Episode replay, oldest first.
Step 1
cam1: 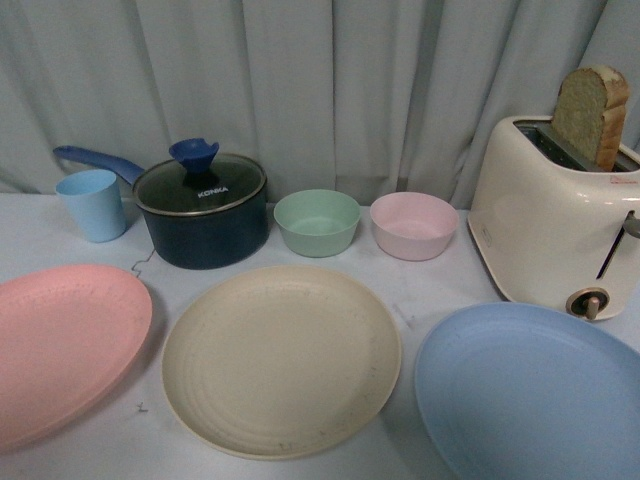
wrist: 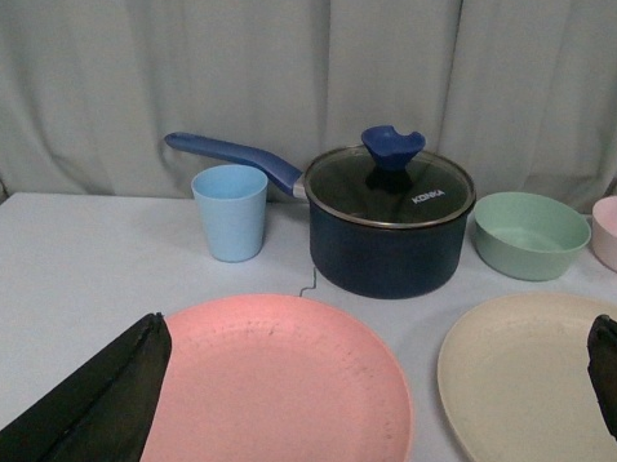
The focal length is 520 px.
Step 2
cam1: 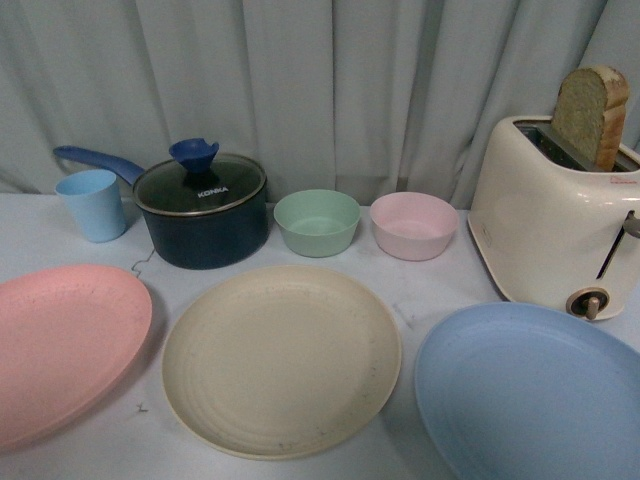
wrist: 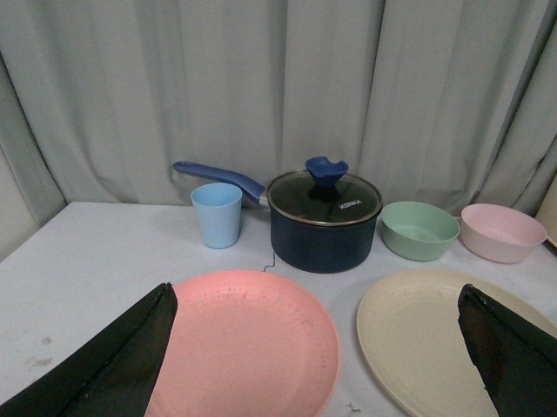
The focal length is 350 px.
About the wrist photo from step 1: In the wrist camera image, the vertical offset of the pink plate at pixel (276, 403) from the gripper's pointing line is 10.0 inches down.
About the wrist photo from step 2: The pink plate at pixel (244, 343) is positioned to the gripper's left.
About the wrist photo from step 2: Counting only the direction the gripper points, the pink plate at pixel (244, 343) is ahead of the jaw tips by 7.4 inches.
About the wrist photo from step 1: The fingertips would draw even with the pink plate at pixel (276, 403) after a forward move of 7.4 inches.
